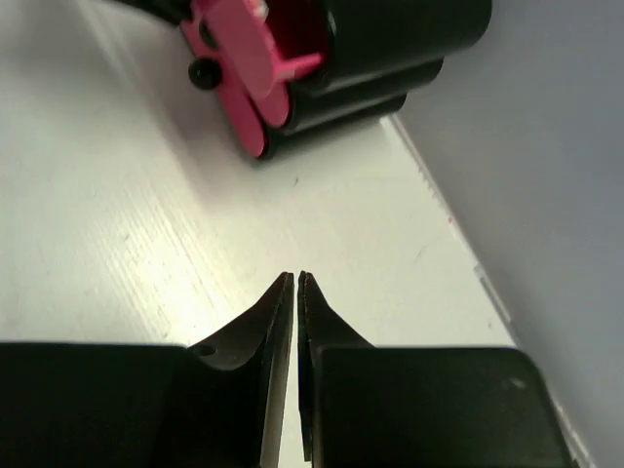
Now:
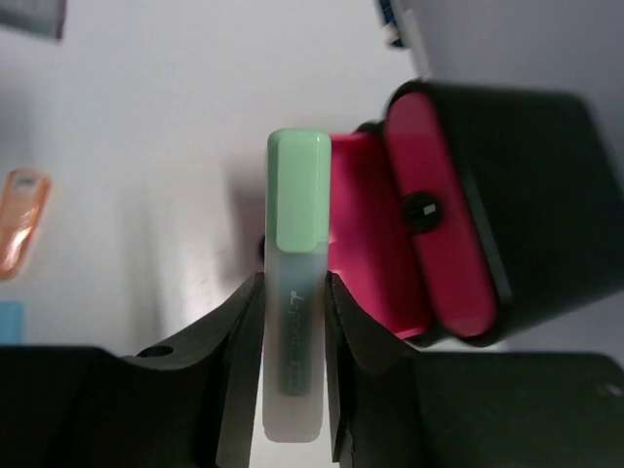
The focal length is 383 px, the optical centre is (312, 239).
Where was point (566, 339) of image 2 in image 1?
[459, 122]
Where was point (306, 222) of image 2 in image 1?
out of view
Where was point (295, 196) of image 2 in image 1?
out of view
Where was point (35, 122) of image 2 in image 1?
out of view
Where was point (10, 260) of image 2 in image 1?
out of view
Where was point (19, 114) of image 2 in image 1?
out of view
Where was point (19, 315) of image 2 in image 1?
out of view
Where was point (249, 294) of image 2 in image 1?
on the gripper
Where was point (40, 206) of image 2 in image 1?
out of view
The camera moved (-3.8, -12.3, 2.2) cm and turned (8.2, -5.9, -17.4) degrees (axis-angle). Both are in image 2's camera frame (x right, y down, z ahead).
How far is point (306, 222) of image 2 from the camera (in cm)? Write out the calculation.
Same point in image 1: out of view, so can't triangulate
Depth ~ 13.3 cm
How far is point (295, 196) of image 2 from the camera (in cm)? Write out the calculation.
Same point in image 1: out of view, so can't triangulate
Depth ~ 13.2 cm
